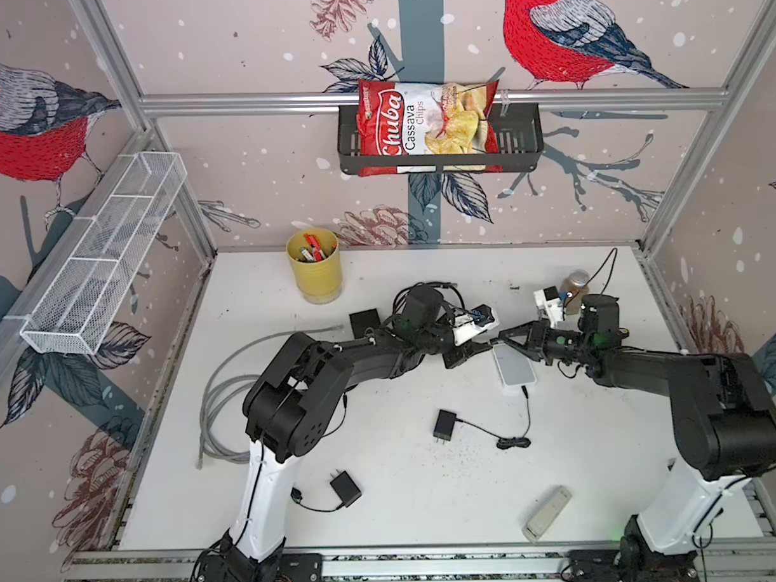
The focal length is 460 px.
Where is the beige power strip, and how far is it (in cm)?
(555, 502), 79.0 cm
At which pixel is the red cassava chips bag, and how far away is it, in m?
(393, 117), 0.888 m
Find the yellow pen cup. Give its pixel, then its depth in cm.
(316, 263), 100.3 cm
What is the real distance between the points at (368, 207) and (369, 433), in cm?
56.9
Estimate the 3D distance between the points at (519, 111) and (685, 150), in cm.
43.0
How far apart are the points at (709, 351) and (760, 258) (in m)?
0.25
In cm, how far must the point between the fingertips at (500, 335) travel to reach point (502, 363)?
8.0
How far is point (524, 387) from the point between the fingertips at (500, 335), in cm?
12.4
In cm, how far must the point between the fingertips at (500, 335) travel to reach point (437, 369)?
15.2
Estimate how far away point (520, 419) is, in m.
0.93
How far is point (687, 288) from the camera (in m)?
1.12
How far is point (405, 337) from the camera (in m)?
0.80
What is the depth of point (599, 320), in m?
0.78
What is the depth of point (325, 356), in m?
0.59
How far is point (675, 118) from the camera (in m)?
0.99
